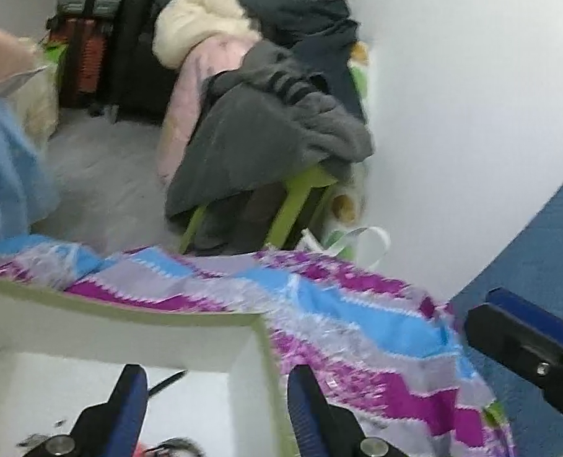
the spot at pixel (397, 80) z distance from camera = 38 inches.
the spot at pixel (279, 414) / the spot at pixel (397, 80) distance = 37 inches.
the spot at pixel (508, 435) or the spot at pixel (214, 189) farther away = The spot at pixel (214, 189).
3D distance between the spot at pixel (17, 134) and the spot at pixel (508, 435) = 33 inches.
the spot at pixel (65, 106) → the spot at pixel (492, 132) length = 61 inches.
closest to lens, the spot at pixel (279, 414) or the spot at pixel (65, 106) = The spot at pixel (279, 414).
